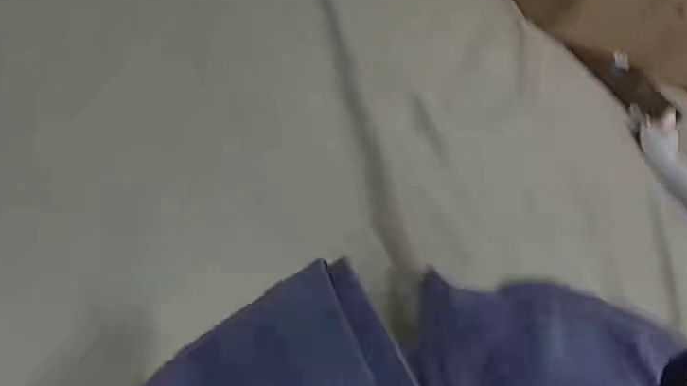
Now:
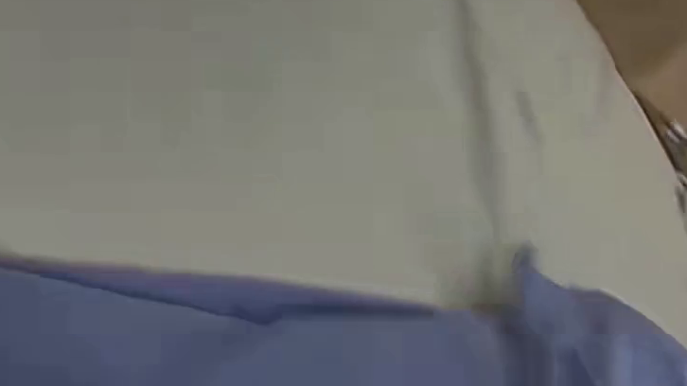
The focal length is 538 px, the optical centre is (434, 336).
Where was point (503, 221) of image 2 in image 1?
[407, 248]
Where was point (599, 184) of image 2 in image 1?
[526, 159]
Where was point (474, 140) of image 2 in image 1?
[361, 174]
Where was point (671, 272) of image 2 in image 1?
[635, 221]
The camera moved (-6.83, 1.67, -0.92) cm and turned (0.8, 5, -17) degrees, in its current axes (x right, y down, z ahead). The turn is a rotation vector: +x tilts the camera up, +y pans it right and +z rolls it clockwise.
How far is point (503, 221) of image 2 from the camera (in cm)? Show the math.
Match in image 1: (407, 248)
Lens distortion: small
With the camera's turn undone = (407, 248) rotated by (-0.8, -5, 17) degrees = (386, 244)
Disparity in x = 386 - 503 = -117 px
Pixels from centre = 386 - 434 = -48 px
Depth = (focal length * move right - pixels from centre * move ahead) / disparity = (538 * (-6.83) - (-48) * (-0.92)) / (-117) = (-3674.54 - 44.16) / (-117) = -3718.7 / (-117) = 31.8 cm
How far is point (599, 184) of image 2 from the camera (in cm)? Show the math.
Match in image 1: (526, 159)
Lens distortion: too large to triangulate
Estimated depth ≈ 46.0 cm
